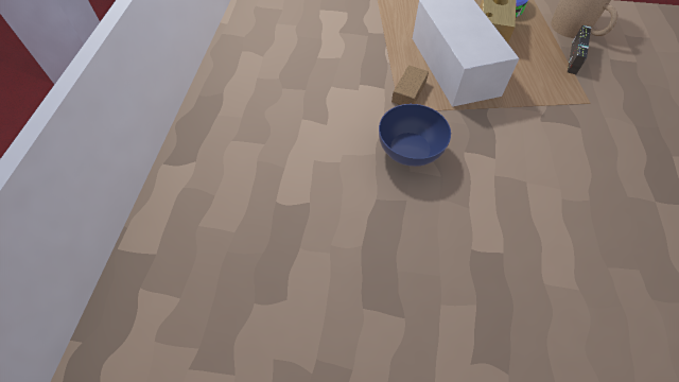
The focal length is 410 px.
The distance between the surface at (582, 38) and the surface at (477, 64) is 255 millimeters.
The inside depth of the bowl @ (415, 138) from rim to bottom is 42 millimeters.
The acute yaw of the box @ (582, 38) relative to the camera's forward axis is 22°.
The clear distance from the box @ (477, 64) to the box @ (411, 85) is 19 millimeters.
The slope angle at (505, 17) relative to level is 0°.
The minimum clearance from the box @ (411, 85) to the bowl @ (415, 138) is 37 millimeters.
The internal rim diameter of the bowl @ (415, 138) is 103 millimeters.
